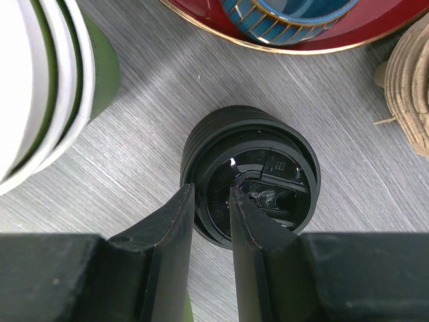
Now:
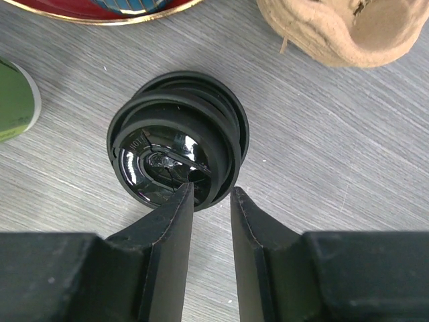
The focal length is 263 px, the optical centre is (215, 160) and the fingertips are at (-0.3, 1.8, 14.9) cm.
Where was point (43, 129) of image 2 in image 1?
[108, 117]
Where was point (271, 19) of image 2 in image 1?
[393, 98]
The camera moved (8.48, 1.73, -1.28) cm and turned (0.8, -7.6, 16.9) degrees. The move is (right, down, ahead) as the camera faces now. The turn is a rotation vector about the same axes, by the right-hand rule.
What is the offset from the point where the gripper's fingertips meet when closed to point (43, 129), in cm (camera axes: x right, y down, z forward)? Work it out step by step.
Match in image 1: (108, 117)
Lens distortion: small
Without the rotation = (108, 117) rotated by (-0.8, 7.6, -16.9) degrees = (140, 149)
Shift in x = 140 - 43 = 97 px
Pixels from centre = 140 - 215 = -75 px
Depth = (focal length * move right - pixels from centre * move ahead) / shift = (263 * 8.48 - (-75) * (-1.28)) / 97 = (2230.24 - 96) / 97 = 2134.24 / 97 = 22.0 cm
Right of the camera: about -14.6 cm
Down from the camera: about -2.6 cm
From the fingertips = (right, down, depth) - fingertips = (-14.6, -2.6, 22.0) - (-0.3, 1.8, 14.9) = (-14.3, -4.4, 7.1) cm
Between the fingers? no
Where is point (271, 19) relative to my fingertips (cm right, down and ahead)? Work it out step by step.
Match in image 1: (393, 98)
Lens distortion: small
Without the rotation = (393, 98) rotated by (-0.8, 7.6, -16.9) degrees = (419, 37)
Shift in x = 419 - 271 = 148 px
Pixels from centre = 419 - 215 = 204 px
Depth = (focal length * move right - pixels from centre * move ahead) / shift = (263 * 8.48 - 204 * (-1.28)) / 148 = (2230.24 - (-261.12)) / 148 = 2491.36 / 148 = 16.8 cm
Right of the camera = (x - centre x) * depth / focal length = (271 - 215) * 16.8 / 263 = 3.6 cm
Down from the camera = (y - centre y) * depth / focal length = (19 - 160) * 16.8 / 263 = -9.0 cm
From the fingertips = (right, down, depth) - fingertips = (3.6, -9.0, 16.8) - (-0.3, 1.8, 14.9) = (3.9, -10.8, 1.9) cm
Between the fingers? no
